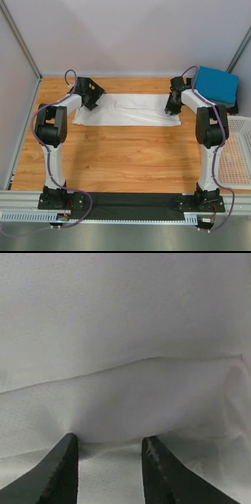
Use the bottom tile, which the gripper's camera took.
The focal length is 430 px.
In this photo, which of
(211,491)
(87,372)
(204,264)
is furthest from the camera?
(87,372)

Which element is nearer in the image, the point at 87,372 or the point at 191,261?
the point at 191,261

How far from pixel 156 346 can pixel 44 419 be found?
4.9cm

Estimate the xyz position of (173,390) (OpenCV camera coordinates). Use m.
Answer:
(0.015, 0.004, 0.137)

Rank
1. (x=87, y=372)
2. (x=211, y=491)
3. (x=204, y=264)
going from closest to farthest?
(x=211, y=491) → (x=204, y=264) → (x=87, y=372)

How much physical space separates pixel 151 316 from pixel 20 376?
50mm

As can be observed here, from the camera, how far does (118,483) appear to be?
0.157 m

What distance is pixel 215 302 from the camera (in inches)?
4.87

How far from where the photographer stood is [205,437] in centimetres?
14.3

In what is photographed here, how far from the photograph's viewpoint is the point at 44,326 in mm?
135

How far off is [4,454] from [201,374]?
0.079m

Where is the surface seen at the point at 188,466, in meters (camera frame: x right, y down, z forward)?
(0.022, 0.031, 0.149)

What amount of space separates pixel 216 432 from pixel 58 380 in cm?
5.5

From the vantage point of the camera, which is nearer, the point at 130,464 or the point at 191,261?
the point at 191,261

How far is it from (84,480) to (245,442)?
0.059 metres

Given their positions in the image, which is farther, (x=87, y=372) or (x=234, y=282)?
(x=87, y=372)

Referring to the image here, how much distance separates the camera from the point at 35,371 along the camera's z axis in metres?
0.143

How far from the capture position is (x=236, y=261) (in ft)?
0.388

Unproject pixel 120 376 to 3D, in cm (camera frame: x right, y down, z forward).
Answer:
(-0.2, 0.0, 13.9)

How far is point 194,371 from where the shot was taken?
13.3cm

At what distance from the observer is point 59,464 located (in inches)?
4.44

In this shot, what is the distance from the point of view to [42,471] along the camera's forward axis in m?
0.107
